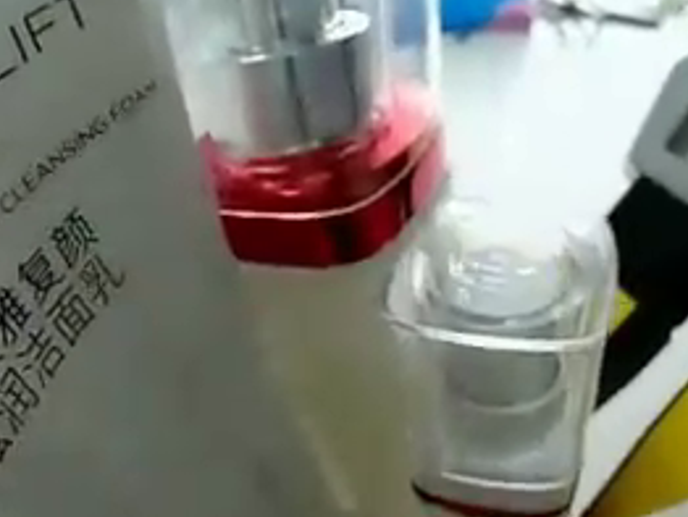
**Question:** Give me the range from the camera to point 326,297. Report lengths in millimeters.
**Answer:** 77

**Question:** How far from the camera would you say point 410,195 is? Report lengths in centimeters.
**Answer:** 8

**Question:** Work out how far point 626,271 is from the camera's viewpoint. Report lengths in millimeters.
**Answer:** 101

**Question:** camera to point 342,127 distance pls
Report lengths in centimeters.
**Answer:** 7

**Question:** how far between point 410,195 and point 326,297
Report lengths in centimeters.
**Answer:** 2

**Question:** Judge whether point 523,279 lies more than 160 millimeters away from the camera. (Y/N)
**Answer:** N

